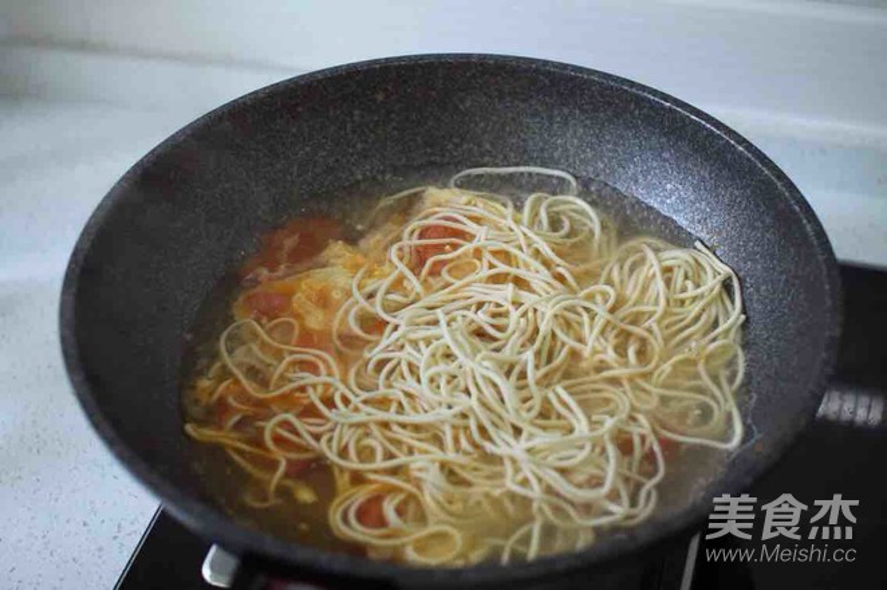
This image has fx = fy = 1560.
> How long is the tomato piece seen at (294, 243) please (cm)?
4.9 centimeters
> Roughly how far is the pan rim seen at (462, 574) from the tomato piece seen at (294, 243) in the actual scene (cm)?
23.6 centimeters
> How long does the pan rim measure from end to end (cm)?
26.0 centimeters
> Tell me the distance from the viewpoint to the tomato piece seen at (294, 243). Report lengths in cm.
70.7 centimeters
